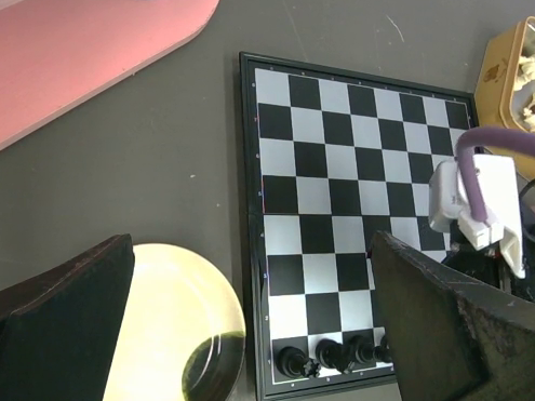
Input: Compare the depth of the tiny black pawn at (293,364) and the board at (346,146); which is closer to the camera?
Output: tiny black pawn
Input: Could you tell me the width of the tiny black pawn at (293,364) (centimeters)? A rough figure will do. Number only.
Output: 2
